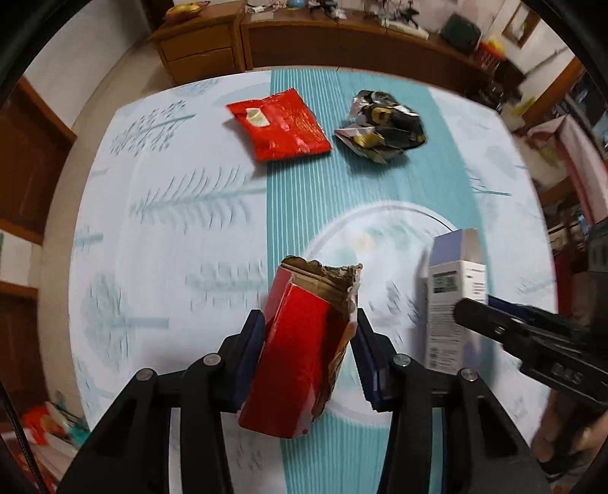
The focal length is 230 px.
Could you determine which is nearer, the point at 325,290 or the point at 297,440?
the point at 325,290

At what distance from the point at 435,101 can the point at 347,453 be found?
1.374 ft

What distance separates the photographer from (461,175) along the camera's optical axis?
20.5 centimetres

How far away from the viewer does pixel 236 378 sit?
0.068m

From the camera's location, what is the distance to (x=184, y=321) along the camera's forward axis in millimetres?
163

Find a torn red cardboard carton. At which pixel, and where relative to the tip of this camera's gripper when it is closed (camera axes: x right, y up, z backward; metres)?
(300, 353), offset (-0.001, -0.006, 0.037)

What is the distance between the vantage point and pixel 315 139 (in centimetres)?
19.5

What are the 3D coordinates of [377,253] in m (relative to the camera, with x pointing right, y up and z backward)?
(0.060, 0.003, -0.182)

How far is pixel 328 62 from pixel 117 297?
5.114 feet

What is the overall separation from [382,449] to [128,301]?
261mm

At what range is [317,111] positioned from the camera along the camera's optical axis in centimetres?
21.0

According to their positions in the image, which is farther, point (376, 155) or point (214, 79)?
point (214, 79)

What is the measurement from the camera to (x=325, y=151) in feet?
0.638

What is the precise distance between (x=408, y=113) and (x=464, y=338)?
18.2cm

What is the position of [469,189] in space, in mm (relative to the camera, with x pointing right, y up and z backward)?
(184, 75, -202)

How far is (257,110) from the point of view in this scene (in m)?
0.194

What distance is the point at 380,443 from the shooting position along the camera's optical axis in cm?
14.7

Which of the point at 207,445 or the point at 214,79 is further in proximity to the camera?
the point at 214,79

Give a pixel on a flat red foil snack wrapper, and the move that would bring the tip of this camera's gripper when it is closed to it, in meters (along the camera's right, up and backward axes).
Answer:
(279, 124), offset (-0.022, 0.159, -0.063)
